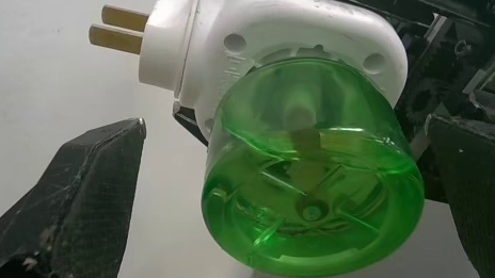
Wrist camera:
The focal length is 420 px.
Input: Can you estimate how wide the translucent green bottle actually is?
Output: Approx. 4.2 cm.
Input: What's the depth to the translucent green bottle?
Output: Approx. 8.8 cm.
